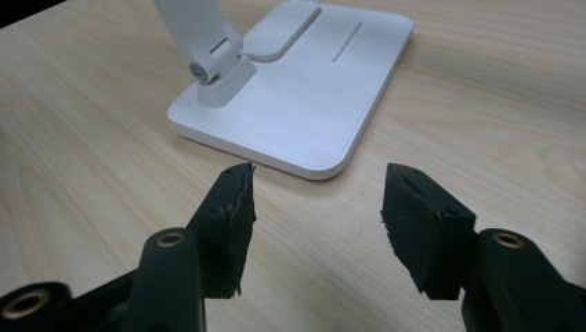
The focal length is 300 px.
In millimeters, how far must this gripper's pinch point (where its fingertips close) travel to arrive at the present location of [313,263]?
45

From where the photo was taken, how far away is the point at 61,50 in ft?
1.05

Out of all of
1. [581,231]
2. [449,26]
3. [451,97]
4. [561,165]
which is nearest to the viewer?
[581,231]

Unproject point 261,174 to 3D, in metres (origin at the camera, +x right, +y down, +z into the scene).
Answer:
(-0.018, 0.005, 0.173)

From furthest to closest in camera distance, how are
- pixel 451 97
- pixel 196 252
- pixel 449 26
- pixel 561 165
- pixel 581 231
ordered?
1. pixel 449 26
2. pixel 451 97
3. pixel 561 165
4. pixel 581 231
5. pixel 196 252

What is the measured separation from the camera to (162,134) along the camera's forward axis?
0.21m

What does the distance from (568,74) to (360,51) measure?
13.2 cm

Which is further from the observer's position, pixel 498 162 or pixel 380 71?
pixel 380 71

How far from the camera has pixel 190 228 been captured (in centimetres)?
7.3

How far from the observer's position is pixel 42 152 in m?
0.21

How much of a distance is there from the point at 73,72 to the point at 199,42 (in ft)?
0.62

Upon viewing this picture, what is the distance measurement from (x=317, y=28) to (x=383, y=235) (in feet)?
0.57

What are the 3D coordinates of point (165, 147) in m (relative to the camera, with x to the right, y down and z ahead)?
(-0.085, -0.012, 0.199)

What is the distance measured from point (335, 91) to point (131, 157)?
0.458ft

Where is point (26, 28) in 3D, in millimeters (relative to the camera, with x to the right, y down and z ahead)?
(-334, -173, 377)

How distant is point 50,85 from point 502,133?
0.36m

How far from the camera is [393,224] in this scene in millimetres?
90

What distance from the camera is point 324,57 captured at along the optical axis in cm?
21.5

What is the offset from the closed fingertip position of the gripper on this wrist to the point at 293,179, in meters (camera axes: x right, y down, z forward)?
(-0.008, 0.001, 0.056)

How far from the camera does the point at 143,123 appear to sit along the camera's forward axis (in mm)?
218

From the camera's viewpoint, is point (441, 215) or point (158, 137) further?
point (158, 137)

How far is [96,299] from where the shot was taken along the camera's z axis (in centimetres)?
6.2

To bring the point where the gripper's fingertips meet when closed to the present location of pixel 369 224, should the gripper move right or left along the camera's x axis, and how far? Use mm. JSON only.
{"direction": "right", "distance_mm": 28}

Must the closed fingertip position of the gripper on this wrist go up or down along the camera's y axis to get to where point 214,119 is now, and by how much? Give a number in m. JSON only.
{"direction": "up", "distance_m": 0.036}

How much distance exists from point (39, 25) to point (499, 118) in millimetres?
508

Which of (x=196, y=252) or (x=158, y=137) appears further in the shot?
(x=158, y=137)

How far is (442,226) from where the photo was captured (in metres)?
0.07
